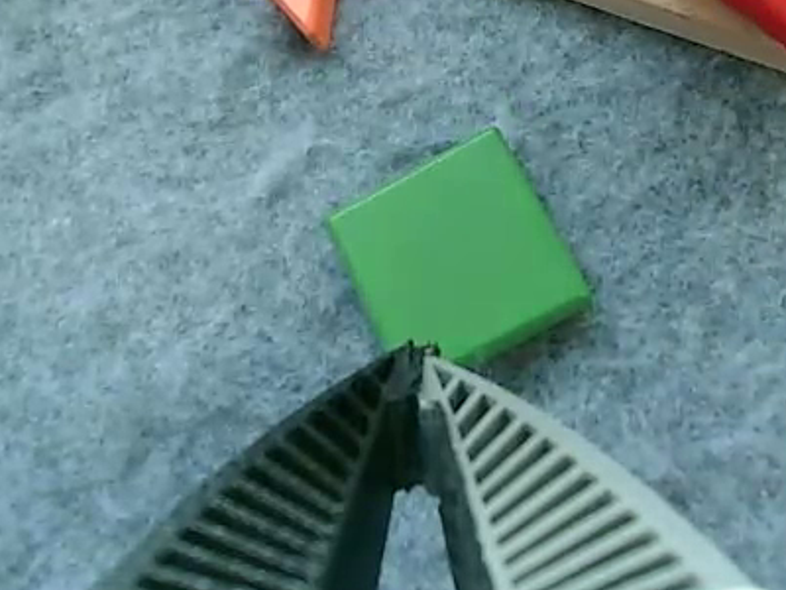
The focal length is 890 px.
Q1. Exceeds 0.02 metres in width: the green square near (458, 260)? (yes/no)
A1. yes

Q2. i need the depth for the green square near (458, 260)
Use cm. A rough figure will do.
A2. The camera is 15 centimetres from the green square near (458, 260).

